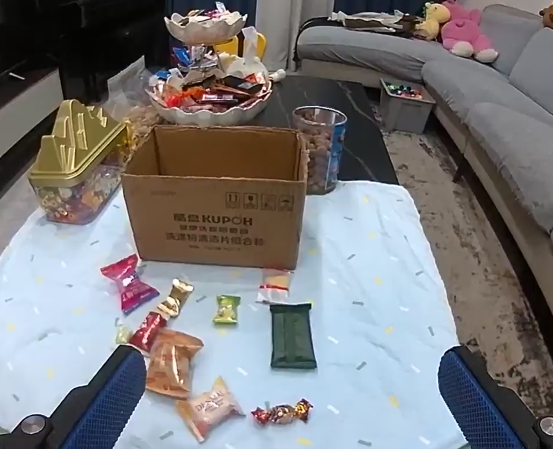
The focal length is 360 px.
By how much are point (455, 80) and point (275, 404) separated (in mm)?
1655

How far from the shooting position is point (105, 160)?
597 millimetres

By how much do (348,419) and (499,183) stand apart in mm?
1096

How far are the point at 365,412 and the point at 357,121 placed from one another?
790 millimetres

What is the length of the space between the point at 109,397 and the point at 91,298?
0.435 meters

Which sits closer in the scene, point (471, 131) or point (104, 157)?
point (104, 157)

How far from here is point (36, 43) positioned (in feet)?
4.898

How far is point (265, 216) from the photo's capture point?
0.448m

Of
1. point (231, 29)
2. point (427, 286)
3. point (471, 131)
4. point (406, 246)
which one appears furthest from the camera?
point (471, 131)

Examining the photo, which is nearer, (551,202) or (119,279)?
(119,279)

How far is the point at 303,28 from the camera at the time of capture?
2.140 metres

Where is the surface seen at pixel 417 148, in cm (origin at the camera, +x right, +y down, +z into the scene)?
(72.1, -40.0, 173.3)

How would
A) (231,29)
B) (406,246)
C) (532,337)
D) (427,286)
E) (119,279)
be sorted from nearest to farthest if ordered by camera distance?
(119,279) → (427,286) → (406,246) → (231,29) → (532,337)

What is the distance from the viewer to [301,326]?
42.9cm

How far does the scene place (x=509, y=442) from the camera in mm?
59

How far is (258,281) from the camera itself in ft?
1.623

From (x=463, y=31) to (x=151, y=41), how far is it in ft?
7.111

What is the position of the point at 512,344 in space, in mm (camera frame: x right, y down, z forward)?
(685, 346, 848)

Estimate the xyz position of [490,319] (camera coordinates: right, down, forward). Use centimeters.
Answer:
(64.0, 28.1, 92.1)

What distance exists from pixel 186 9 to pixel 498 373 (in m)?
2.939

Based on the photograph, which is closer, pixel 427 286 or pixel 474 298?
pixel 427 286

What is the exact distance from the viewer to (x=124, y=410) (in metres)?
0.088

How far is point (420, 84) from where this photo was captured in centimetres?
191.1
